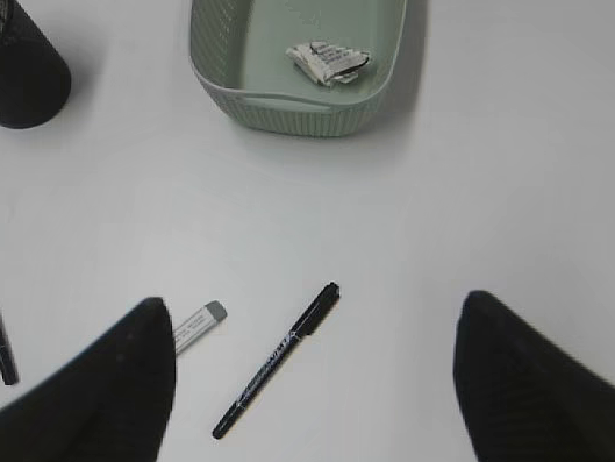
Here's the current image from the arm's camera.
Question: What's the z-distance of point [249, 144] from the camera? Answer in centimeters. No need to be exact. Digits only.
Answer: 47

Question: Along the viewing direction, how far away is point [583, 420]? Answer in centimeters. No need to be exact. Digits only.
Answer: 7

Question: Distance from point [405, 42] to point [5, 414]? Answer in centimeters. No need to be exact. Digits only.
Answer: 47

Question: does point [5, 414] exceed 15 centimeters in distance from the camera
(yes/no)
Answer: No

